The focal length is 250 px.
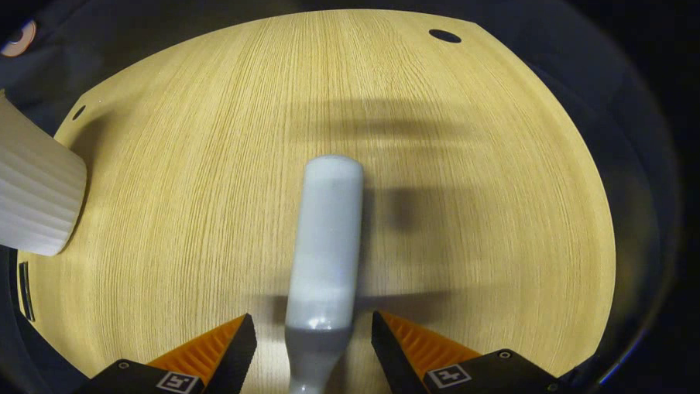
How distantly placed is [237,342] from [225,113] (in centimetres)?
24.5

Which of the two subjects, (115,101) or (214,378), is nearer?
(214,378)

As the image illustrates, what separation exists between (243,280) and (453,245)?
16.1 cm

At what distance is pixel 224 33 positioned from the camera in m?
0.330

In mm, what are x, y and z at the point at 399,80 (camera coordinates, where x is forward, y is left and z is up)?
(249, -61, 148)

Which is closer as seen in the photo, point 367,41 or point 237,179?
point 237,179

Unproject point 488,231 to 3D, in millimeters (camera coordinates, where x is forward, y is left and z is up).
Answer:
(179, -115, -29)

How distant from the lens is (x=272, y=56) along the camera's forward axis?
0.274m

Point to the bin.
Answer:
[15, 189]

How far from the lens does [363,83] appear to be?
24.5cm

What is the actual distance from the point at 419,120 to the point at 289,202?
15.0 centimetres

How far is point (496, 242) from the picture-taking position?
17.5cm

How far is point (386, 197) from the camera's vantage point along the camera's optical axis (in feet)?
0.623

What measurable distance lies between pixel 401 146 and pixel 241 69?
237 mm

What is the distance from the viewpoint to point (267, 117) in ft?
0.738

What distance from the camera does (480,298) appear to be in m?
0.157

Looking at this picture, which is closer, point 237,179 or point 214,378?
point 214,378

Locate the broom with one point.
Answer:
[320,262]

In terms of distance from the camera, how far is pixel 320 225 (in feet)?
0.446
